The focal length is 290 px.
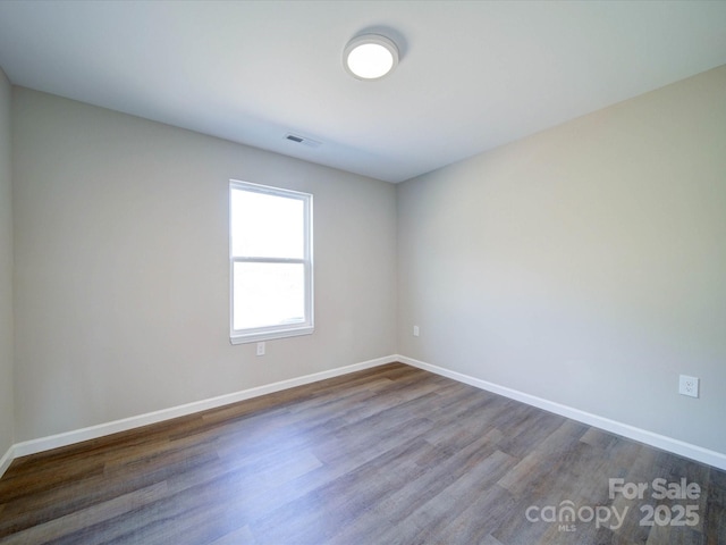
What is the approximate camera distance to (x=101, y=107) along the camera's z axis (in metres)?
2.13

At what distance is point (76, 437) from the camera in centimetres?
203

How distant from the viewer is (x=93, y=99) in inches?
80.6

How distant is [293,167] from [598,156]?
271 centimetres

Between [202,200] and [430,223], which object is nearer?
[202,200]

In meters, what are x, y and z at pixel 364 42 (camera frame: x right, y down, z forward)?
(0.01, -1.23, 1.55)

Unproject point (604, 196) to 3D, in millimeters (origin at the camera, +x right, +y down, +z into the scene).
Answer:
(1854, -580, 2219)

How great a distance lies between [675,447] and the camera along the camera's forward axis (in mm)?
1900

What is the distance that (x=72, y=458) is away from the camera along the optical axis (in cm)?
187

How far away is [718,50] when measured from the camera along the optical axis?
164 centimetres

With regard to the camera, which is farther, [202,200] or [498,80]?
[202,200]

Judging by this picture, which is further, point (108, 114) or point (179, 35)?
point (108, 114)

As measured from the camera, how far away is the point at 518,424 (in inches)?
90.4

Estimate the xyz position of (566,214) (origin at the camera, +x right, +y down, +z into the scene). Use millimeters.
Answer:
(1708, -490, 2420)

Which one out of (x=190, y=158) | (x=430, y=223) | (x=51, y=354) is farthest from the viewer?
(x=430, y=223)

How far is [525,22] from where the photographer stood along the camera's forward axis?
1.46 metres

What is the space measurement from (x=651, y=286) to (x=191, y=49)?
130 inches

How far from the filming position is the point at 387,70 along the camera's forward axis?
1722 millimetres

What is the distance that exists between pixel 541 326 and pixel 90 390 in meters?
3.62

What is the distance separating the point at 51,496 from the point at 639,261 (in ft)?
12.8

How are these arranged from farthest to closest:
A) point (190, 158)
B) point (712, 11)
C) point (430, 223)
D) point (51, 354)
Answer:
point (430, 223) → point (190, 158) → point (51, 354) → point (712, 11)

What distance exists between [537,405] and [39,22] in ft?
13.6

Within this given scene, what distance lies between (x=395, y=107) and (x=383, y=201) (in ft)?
5.64
